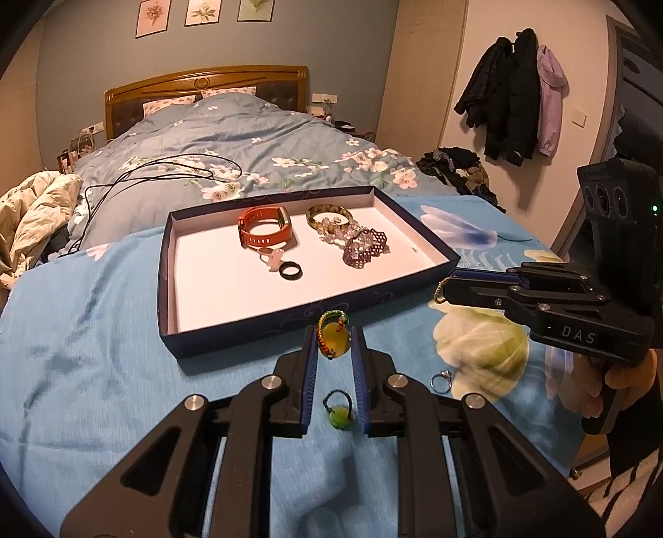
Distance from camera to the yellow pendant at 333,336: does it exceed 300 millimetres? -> No.
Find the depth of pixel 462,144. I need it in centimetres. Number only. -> 159.3
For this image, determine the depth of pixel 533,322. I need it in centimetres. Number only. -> 10.1
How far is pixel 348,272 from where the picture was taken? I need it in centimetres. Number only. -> 26.5
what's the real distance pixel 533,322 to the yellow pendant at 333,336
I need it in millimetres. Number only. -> 107
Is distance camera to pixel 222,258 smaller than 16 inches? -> Yes.
